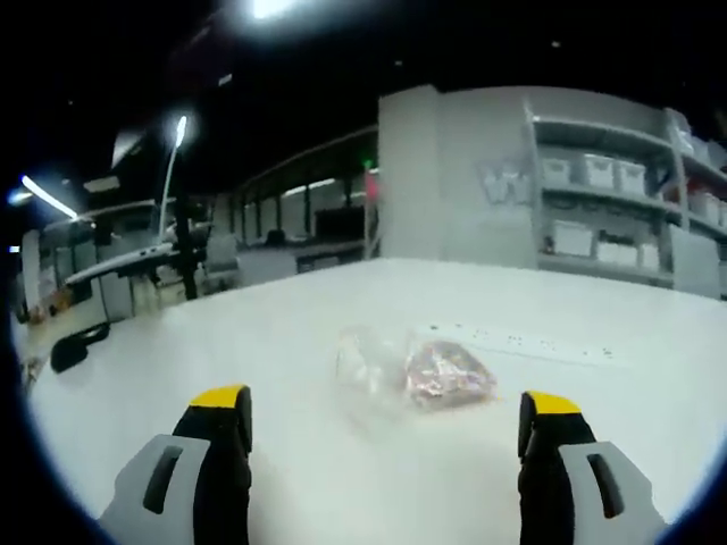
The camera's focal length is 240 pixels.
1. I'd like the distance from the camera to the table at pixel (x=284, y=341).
0.273 m
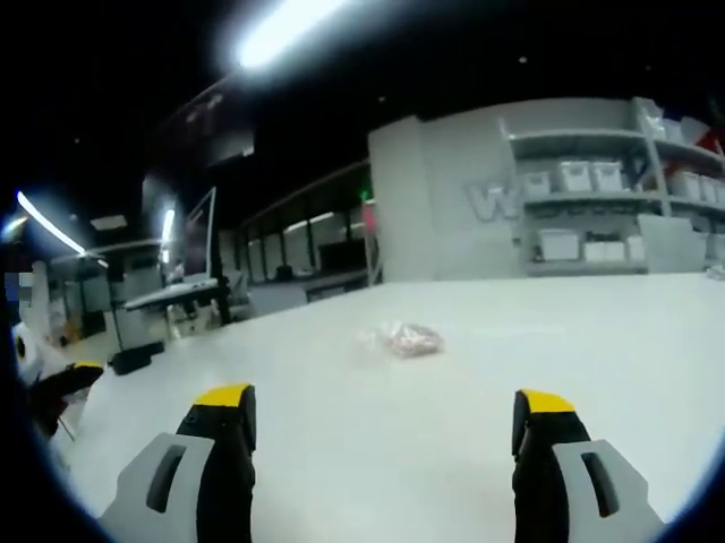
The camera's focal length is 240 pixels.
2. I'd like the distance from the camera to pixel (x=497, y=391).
0.194 m
